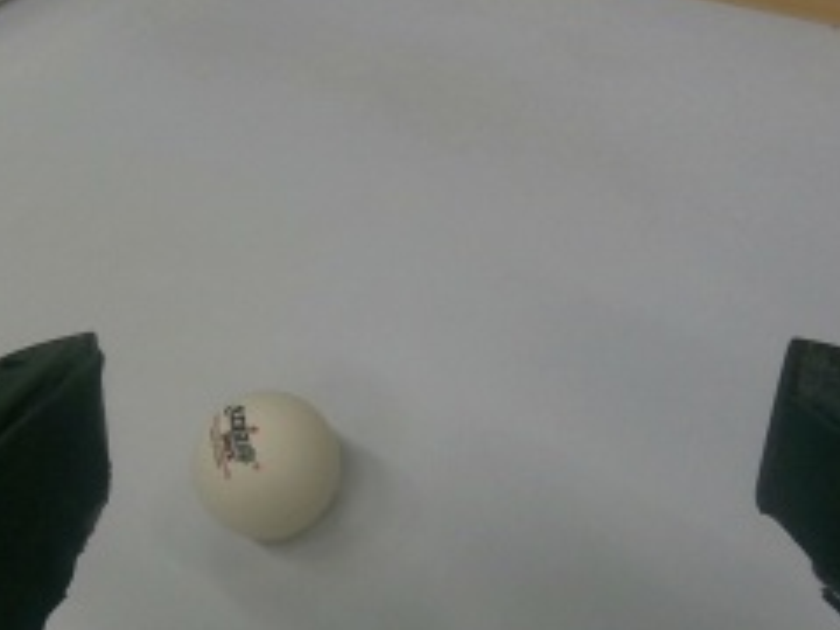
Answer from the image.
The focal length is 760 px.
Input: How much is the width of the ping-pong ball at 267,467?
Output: approximately 3.8 cm
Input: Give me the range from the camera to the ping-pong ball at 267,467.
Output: approximately 19.1 cm
